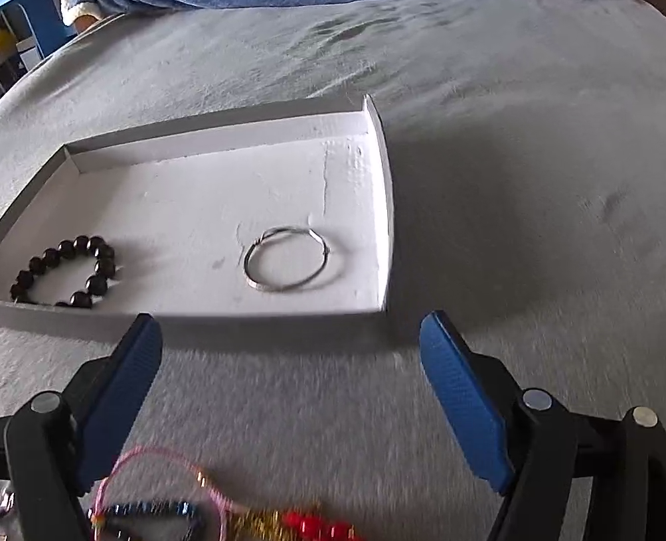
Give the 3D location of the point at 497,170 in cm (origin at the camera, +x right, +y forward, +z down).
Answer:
(11.8, 26.8, -6.7)

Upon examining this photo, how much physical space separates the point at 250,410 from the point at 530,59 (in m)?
0.451

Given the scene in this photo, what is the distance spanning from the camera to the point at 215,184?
29.3cm

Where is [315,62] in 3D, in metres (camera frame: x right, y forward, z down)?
(-0.016, 0.427, -0.238)

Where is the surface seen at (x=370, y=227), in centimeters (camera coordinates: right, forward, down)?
(2.3, 24.3, -2.5)

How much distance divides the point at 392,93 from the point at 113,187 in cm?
27.2

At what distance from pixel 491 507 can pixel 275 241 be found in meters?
0.188

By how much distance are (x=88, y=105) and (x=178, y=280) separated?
16.03 inches

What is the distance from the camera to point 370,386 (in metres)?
0.183

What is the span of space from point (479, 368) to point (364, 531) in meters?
0.097

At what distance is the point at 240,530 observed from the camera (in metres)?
0.142

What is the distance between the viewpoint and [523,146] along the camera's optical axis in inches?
11.12

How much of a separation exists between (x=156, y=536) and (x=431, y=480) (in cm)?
11.9

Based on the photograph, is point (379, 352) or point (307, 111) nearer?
point (379, 352)

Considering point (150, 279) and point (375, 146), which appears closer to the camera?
point (150, 279)

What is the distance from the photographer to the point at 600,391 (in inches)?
6.24

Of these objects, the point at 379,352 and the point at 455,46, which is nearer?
the point at 379,352

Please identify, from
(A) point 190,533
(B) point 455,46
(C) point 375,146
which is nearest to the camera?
(A) point 190,533

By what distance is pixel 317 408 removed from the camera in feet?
0.587

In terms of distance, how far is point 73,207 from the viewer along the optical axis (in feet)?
0.992

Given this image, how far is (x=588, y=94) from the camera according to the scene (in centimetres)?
32.4

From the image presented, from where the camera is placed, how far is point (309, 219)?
0.837 feet

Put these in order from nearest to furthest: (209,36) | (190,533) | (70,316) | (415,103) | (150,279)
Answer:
1. (190,533)
2. (70,316)
3. (150,279)
4. (415,103)
5. (209,36)
